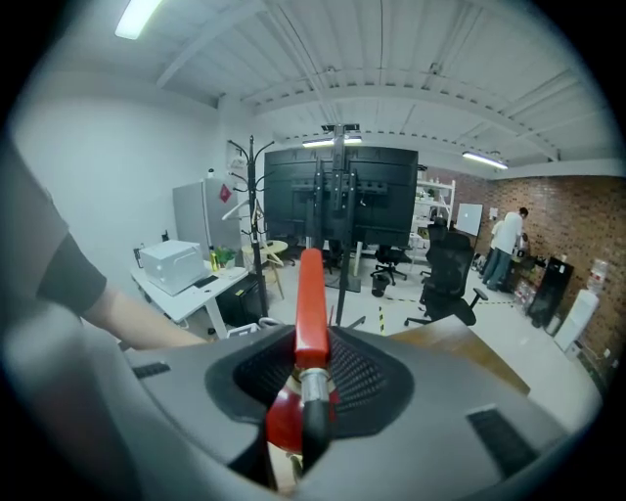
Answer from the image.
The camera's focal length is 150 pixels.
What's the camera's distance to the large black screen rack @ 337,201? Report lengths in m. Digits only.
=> 0.940
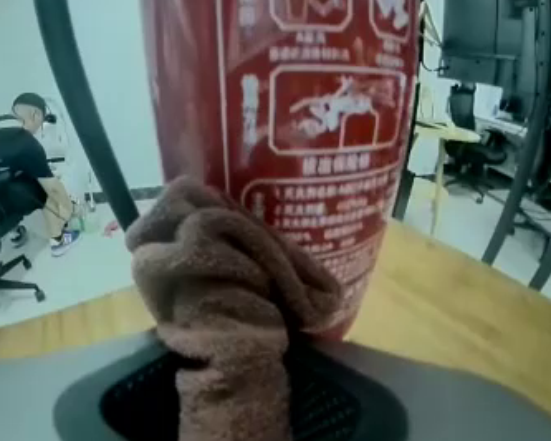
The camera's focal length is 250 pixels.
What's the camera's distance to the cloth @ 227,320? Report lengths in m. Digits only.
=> 0.073
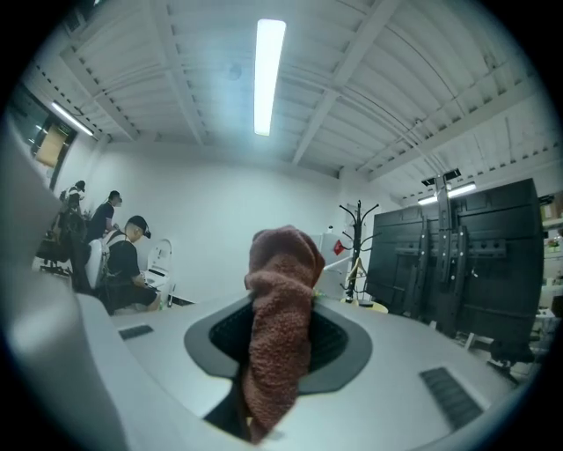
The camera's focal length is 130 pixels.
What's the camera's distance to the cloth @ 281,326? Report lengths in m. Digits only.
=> 0.059
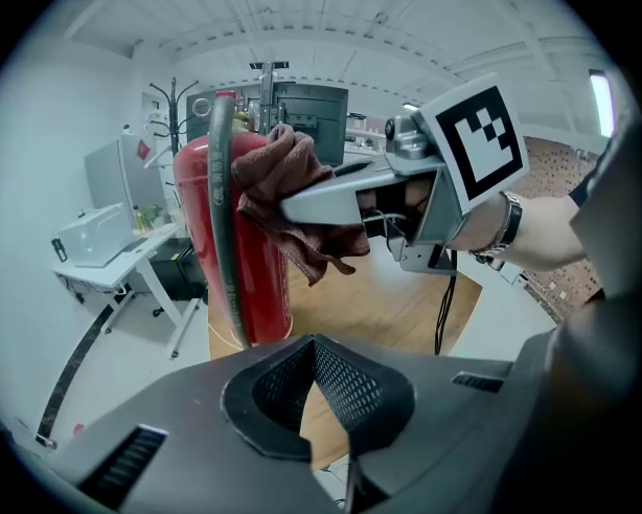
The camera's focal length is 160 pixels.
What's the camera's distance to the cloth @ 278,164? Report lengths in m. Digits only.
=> 0.120
